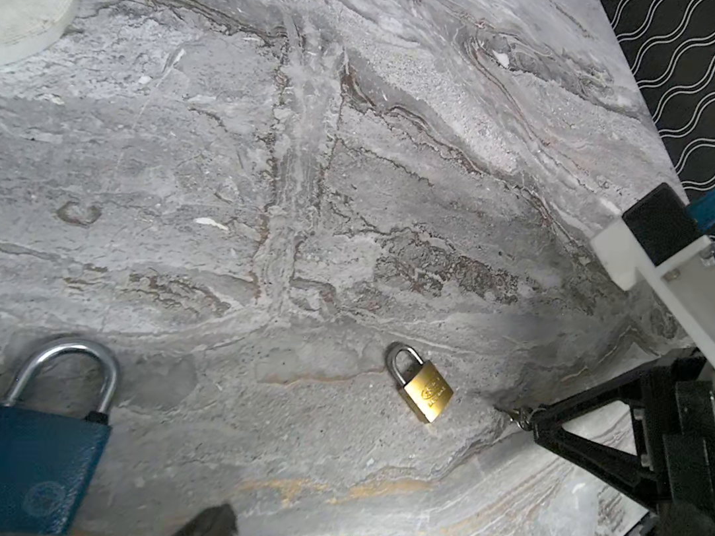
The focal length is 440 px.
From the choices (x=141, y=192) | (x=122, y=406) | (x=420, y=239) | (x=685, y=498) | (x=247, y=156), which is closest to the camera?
(x=685, y=498)

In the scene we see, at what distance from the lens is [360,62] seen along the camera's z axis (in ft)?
1.094

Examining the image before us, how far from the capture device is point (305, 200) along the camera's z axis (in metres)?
0.271

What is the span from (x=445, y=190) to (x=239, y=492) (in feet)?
0.724

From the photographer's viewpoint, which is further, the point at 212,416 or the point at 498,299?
the point at 498,299

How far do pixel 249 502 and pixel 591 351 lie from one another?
271mm

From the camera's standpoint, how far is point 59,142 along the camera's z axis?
23.0cm

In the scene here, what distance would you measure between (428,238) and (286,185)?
0.315 feet

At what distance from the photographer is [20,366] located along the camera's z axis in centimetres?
19.2

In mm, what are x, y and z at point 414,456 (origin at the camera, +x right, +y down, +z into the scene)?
(33, 97, 240)

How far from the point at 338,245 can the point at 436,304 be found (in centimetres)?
7.2

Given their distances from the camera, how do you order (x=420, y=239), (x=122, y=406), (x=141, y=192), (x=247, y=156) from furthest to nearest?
(x=420, y=239) > (x=247, y=156) > (x=141, y=192) > (x=122, y=406)

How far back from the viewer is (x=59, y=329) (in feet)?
0.667

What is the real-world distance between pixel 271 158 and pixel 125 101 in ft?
0.229

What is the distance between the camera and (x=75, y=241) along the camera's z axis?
0.217m

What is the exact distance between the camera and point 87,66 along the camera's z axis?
0.815 ft

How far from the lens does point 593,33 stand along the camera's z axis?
21.75 inches

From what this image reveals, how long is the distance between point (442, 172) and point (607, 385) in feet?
0.607

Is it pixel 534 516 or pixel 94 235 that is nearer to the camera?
pixel 94 235

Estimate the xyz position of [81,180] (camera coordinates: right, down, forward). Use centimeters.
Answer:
(-11.7, -3.5, 22.7)

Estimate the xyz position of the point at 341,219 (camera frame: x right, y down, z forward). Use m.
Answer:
(-0.007, -0.027, 0.277)

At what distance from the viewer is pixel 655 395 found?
0.181 metres
